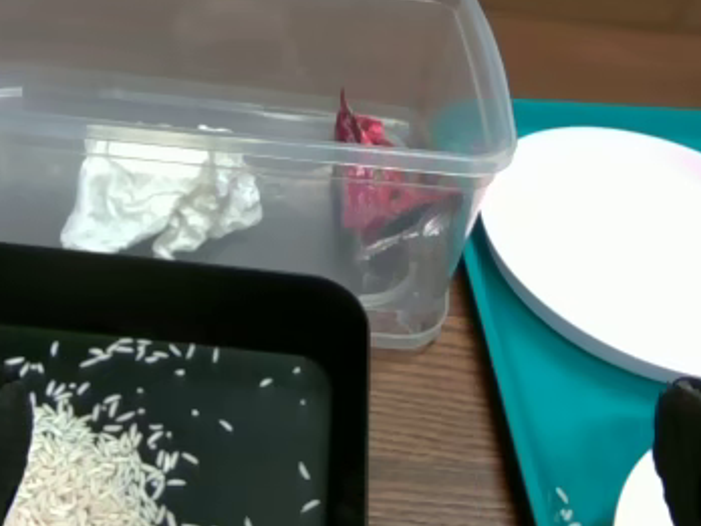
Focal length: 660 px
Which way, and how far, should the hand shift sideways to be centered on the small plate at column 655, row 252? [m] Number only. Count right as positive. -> 0.168
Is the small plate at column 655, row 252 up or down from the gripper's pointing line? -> down
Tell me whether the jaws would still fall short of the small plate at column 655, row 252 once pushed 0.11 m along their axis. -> Yes
